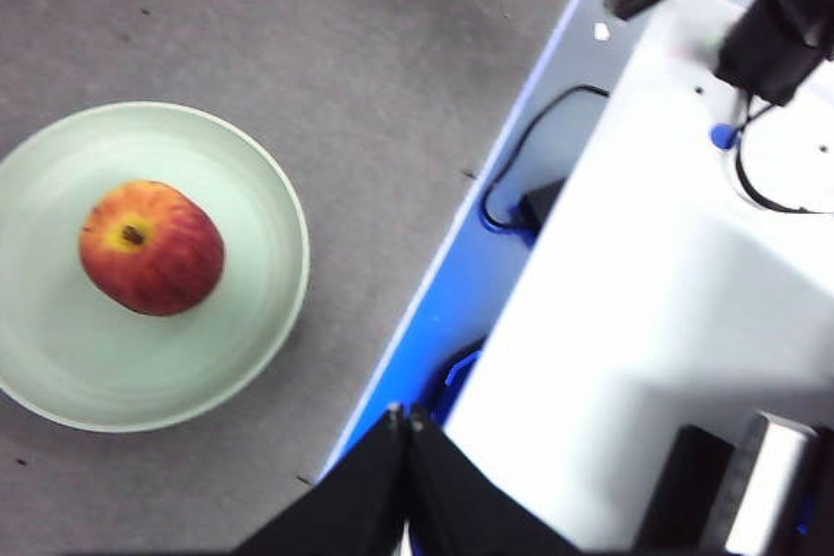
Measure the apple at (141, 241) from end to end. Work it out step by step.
True size: about 7.5 cm
Endpoints: (95, 205), (207, 294)
Apparent size = sqrt((207 - 95)^2 + (294 - 205)^2) = 143 px
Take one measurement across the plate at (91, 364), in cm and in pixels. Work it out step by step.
True size: about 20.1 cm
Endpoints: (131, 103), (131, 431)
Apparent size = 431 - 103 = 328 px
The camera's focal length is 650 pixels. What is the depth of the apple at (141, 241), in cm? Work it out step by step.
Depth = focal length * true size / apparent size = 650 * 7.5 / 143 = 34.1 cm
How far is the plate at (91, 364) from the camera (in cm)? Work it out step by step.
Depth = focal length * true size / apparent size = 650 * 20.1 / 328 = 39.8 cm
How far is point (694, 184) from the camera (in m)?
0.453
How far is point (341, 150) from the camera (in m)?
0.435
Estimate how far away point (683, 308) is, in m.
0.429
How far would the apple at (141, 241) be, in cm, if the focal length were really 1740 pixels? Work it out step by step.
Depth = focal length * true size / apparent size = 1740 * 7.5 / 143 = 91.3 cm
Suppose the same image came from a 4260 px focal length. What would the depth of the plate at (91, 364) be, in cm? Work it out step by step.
Depth = focal length * true size / apparent size = 4260 * 20.1 / 328 = 261.1 cm
